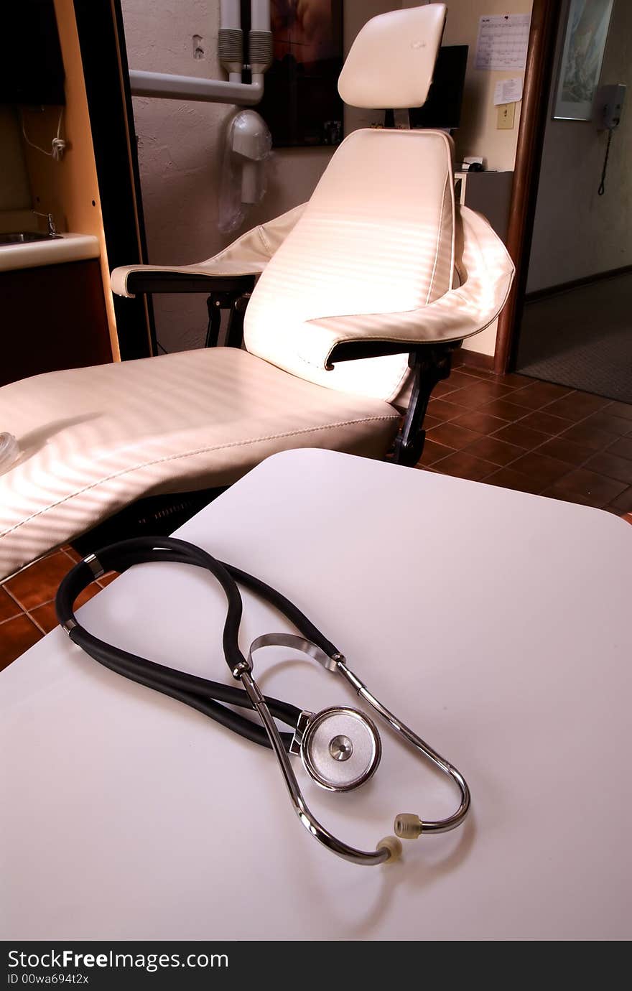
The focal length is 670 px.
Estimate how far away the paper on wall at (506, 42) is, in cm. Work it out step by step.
Edge pixels: (502, 14), (502, 72)
Physical size ≈ 24.9 cm
Size in pixels = 72 - 14 = 58 px
Depth = focal length · physical size / size in pixels = 670 · 24.9 / 58 = 287.6 cm
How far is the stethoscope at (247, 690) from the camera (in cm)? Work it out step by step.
Edge pixels: (99, 550), (448, 831)
Physical size ≈ 30.4 cm
Size in pixels = √((448 - 99)² + (831 - 550)²) = 448 px
Depth = focal length · physical size / size in pixels = 670 · 30.4 / 448 = 45.5 cm
